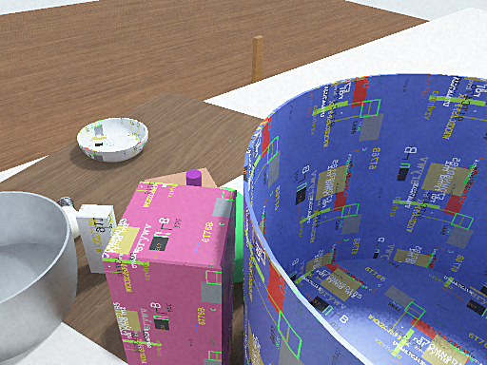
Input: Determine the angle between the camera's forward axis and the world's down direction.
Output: 53°
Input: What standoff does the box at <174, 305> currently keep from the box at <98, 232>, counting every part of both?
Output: 70 mm
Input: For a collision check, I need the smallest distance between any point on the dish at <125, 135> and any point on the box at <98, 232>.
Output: 127 mm
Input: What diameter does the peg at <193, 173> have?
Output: 14 mm
